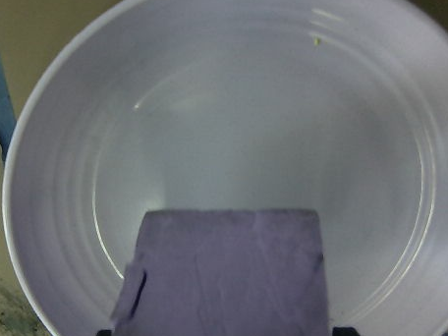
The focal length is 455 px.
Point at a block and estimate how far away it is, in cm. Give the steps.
Position in the image: (225, 312)
Edges: (112, 314), (327, 314)
Span in the image = 327 − 112 = 215 px
Actual span ≈ 6.2 cm
Depth = focal length × actual span ÷ span in the image = 455 × 6.2 ÷ 215 = 13.1 cm
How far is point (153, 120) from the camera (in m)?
0.186
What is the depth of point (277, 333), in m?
0.126
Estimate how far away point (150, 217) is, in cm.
16.7
